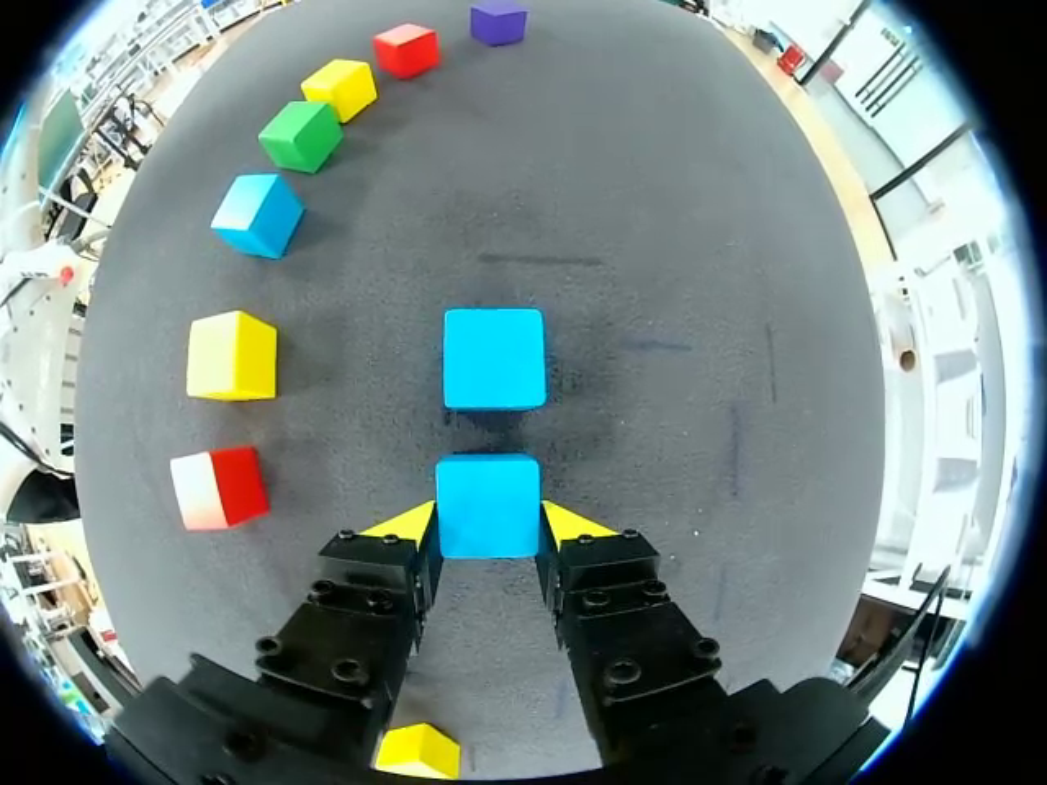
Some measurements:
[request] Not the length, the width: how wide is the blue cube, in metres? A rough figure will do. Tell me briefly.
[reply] roughly 0.03 m
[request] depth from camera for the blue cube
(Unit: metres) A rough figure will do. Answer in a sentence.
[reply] I'd estimate 0.09 m.
